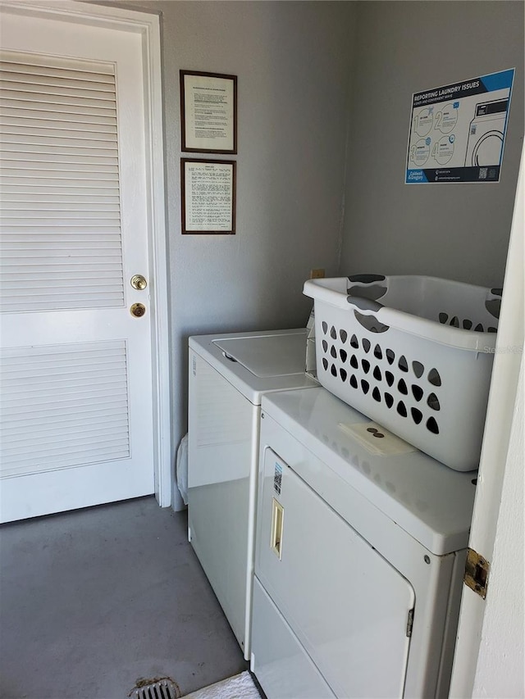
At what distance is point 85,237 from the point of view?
2.14 meters

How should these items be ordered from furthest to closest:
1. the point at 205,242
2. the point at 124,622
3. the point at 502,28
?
the point at 205,242, the point at 124,622, the point at 502,28

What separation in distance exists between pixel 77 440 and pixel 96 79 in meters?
1.52

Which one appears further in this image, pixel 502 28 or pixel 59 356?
pixel 59 356

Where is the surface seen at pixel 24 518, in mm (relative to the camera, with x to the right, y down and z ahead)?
(-1081, 767, 2328)

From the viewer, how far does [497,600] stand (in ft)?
2.02

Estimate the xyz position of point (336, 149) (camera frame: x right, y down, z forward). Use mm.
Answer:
(333, -898, 2303)

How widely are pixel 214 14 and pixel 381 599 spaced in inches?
81.8

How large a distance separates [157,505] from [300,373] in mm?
1293

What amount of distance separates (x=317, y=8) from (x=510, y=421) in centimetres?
213

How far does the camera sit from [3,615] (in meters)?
1.83

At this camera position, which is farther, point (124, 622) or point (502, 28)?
point (124, 622)

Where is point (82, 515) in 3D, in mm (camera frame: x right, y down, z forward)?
(-842, 775, 2400)

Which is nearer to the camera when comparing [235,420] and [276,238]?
[235,420]

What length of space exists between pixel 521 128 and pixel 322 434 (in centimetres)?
106

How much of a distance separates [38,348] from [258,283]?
99cm

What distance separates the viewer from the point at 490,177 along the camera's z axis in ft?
5.17

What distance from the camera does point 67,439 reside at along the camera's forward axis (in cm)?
232

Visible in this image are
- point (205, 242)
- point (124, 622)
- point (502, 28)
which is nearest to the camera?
point (502, 28)

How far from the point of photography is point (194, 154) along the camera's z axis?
2084 mm

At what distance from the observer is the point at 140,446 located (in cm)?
245

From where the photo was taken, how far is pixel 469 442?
0.96m

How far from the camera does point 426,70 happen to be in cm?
180
